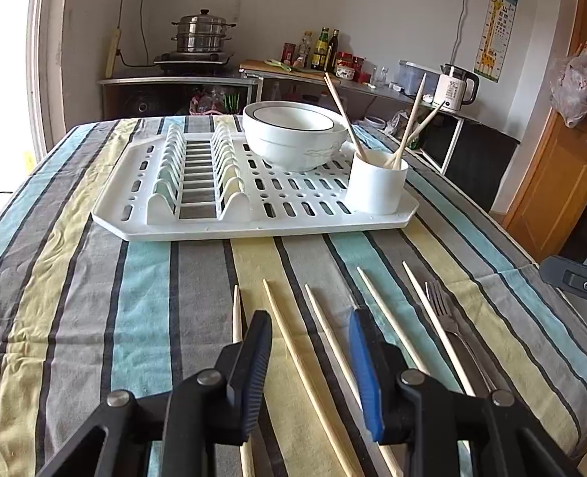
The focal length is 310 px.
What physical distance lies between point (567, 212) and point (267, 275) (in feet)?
5.57

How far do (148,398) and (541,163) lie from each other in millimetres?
2331

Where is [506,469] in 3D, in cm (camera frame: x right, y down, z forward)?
(4.4, 4.9, 3.9)

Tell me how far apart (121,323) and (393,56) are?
1835mm

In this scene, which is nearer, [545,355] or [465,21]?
[545,355]

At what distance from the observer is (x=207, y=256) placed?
27.5 centimetres

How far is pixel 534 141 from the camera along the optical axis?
5.145 feet

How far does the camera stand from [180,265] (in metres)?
0.26

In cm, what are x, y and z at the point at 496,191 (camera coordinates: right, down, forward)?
(144.4, -33.6, 184.2)

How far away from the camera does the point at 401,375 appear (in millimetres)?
76

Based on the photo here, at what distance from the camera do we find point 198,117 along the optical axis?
1.958ft

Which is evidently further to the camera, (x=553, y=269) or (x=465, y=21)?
(x=465, y=21)

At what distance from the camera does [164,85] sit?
1240 millimetres

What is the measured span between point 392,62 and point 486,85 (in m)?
0.72

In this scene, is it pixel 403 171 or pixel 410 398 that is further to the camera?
pixel 403 171

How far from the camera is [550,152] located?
56.32 inches

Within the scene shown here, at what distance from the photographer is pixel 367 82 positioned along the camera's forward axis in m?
1.42
